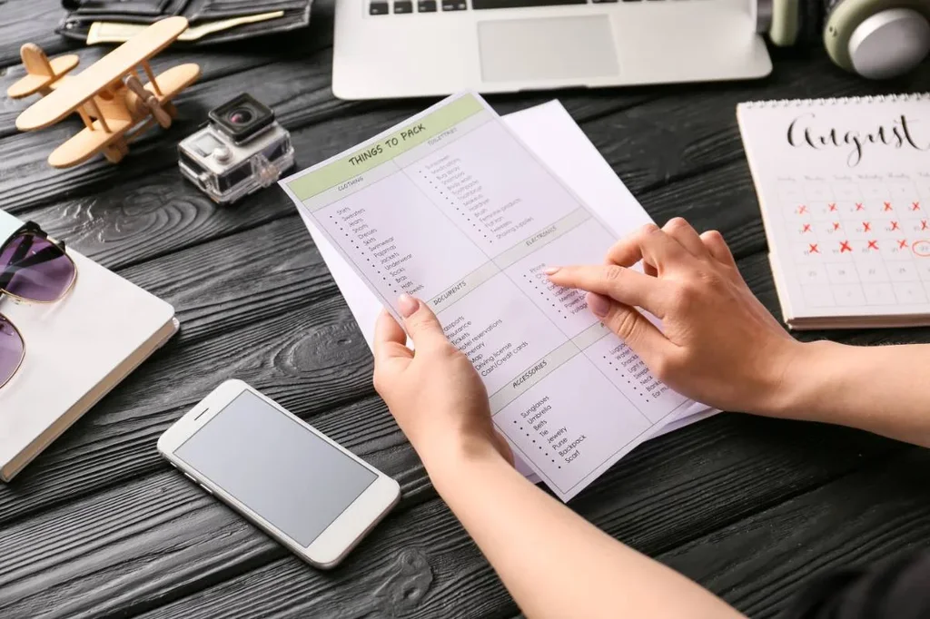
In three-dimensional space, how far apart are the camera waterproof case at (236, 151) and the wooden toy airplane at (103, 93)?
=> 10.8 cm
What's your best estimate of how long the wooden toy airplane at (103, 93) is?
=> 13.7 cm
Please estimate the real-world length of the white smartphone at (279, 473), taking its longest visible dimension.
=> 13.4 cm
I'd like to know the width of the white smartphone at (279, 473).
=> 6.7 cm
How do the camera waterproof case at (236, 151) and the white smartphone at (279, 473) compare, which is closer to the camera?
=> The white smartphone
distance camera the wooden toy airplane at (103, 93)
=> 89.7 cm
How wide is the camera waterproof case at (236, 151) where the fingers would close on it?
=> 6.5 cm
